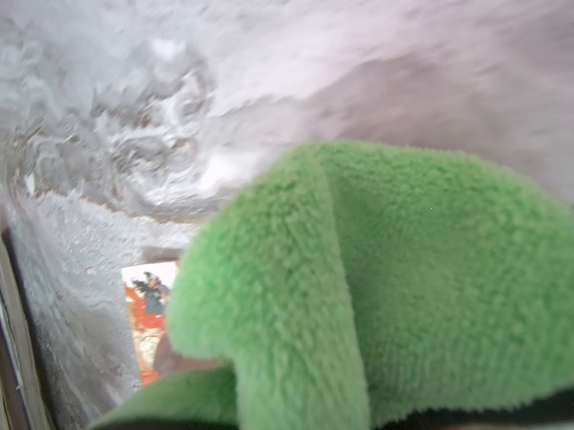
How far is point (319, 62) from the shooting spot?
3.85 inches

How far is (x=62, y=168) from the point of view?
0.708ft

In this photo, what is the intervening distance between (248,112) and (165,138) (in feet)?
0.187

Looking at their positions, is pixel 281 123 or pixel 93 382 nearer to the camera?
pixel 281 123

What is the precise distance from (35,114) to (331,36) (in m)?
0.254

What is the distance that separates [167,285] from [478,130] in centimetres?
15.6

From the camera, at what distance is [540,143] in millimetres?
68

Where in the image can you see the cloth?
(401, 270)

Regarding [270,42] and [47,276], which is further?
[47,276]

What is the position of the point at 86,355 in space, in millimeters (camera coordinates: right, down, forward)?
(-162, 106, 232)

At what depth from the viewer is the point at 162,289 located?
158 millimetres

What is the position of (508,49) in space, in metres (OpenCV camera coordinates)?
(0.059, -0.041, 0.069)

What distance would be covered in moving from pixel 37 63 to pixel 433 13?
0.274 m

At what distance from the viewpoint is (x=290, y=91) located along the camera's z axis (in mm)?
105

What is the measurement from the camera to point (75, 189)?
0.209m

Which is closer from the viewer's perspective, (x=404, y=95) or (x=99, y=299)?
(x=404, y=95)

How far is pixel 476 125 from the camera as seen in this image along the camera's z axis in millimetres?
75

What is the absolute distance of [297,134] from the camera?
10.6 cm
